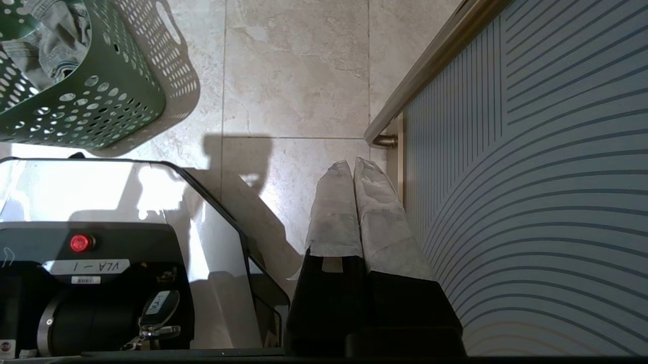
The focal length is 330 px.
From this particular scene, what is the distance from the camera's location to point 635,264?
7.12 inches

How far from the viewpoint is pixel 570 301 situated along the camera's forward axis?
224 millimetres

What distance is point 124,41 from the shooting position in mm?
567

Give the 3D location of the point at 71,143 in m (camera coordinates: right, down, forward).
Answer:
(-0.454, -0.069, 0.581)

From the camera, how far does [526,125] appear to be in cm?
27.1

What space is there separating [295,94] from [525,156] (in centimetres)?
54.5

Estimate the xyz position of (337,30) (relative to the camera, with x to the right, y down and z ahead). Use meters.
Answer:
(0.033, -0.349, 0.745)

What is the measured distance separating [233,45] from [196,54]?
0.280 feet

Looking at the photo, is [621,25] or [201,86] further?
[201,86]

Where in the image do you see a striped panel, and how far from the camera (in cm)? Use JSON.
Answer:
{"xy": [532, 176], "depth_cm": 26.4}

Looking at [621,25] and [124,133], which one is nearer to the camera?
[621,25]

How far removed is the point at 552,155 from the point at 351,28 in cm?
61.5

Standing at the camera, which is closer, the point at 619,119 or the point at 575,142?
the point at 619,119

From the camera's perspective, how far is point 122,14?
0.73 m

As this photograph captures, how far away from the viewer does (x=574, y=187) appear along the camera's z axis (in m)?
0.22

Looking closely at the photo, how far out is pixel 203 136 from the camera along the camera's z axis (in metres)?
0.72

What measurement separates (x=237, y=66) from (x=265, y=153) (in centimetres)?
20.9

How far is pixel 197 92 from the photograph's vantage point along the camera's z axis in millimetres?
725
